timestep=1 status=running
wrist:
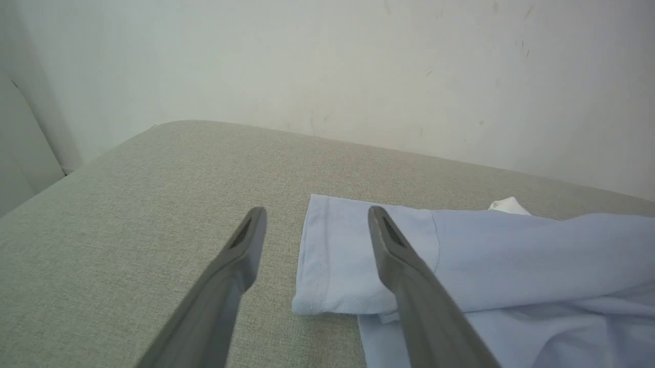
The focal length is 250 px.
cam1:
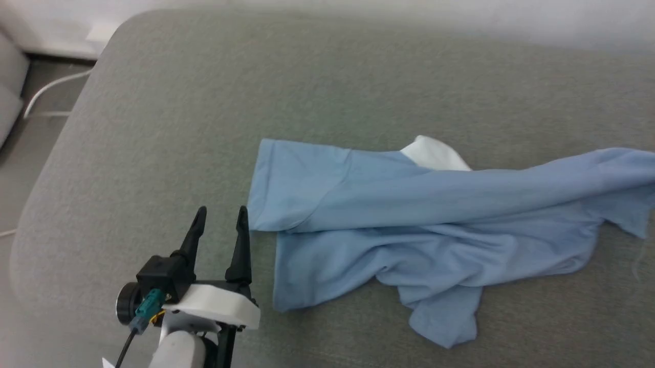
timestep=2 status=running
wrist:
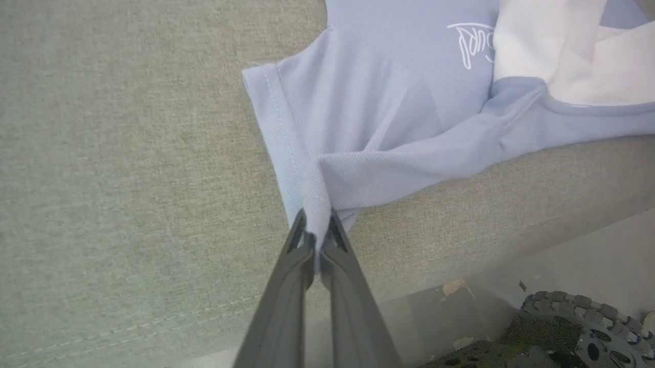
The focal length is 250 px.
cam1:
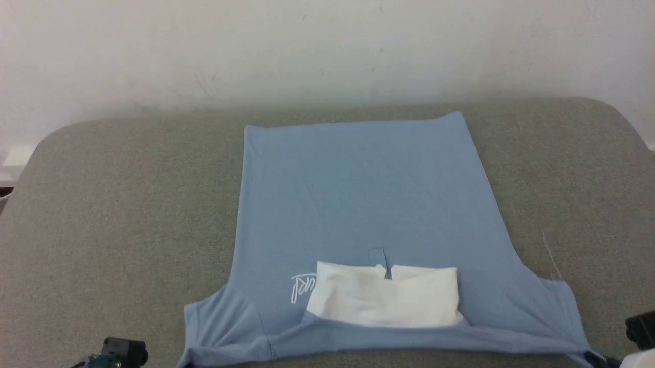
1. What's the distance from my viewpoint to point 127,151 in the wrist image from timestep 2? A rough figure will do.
13 cm.
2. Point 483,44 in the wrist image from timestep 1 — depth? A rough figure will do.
49 cm.
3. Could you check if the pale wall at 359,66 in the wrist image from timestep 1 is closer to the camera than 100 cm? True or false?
True.
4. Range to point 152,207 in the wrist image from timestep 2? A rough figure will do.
12 cm.
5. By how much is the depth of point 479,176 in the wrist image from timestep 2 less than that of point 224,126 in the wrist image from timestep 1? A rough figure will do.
29 cm.
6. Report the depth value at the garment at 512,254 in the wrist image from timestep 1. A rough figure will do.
20 cm.
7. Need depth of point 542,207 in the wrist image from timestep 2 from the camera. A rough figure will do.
19 cm.
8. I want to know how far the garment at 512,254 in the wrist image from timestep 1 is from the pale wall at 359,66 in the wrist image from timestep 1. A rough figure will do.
47 cm.
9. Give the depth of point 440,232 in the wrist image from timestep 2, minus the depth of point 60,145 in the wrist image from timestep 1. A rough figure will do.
-60 cm.
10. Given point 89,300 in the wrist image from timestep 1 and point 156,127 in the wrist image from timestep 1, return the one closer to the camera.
Point 89,300 in the wrist image from timestep 1.
